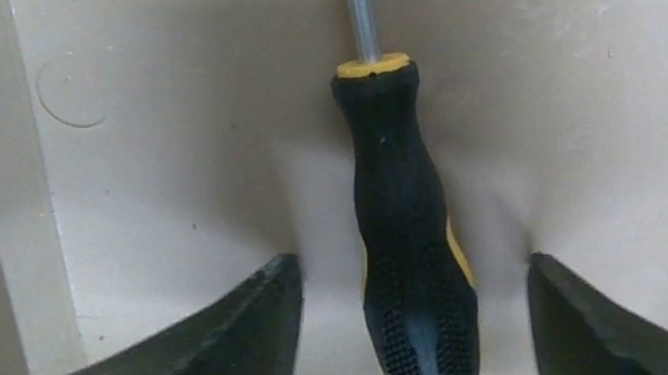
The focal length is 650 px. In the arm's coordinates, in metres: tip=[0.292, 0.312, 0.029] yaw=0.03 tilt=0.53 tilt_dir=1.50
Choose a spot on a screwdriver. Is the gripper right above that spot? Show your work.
Screwdriver: pixel (419, 280)
Spot straight below the gripper: (417, 265)
Offset right in the picture ≈ 0.000 m
Offset up in the picture ≈ 0.005 m (as if seen from straight overhead; perspective puts the point's pixel below the landing spot)
Picture right, in the arm's axes = (cos(yaw), sin(yaw)) = (cos(0.03), sin(0.03)) = (1.000, 0.030)
Picture up, in the arm's axes = (-sin(yaw), cos(yaw)) = (-0.030, 1.000)
Move = offset right · picture right + offset up · picture up = 0.000 · (1.000, 0.030) + 0.005 · (-0.030, 1.000) = (0.000, 0.005) m
Goal = tip + move = (0.292, 0.312) + (0.000, 0.005) = (0.292, 0.317) m
Length of the move = √(0.000² + 0.005²) = 0.005 m
Lined up (within 0.02 m)? 0.005 < 0.02, so yes
